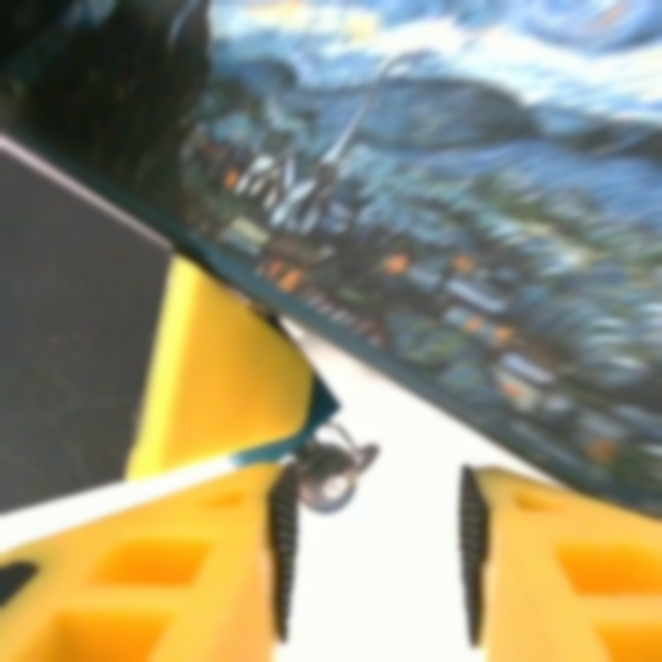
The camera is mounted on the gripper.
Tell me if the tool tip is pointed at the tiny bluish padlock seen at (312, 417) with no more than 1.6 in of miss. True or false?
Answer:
True.
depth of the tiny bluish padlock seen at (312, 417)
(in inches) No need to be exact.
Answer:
5 in.
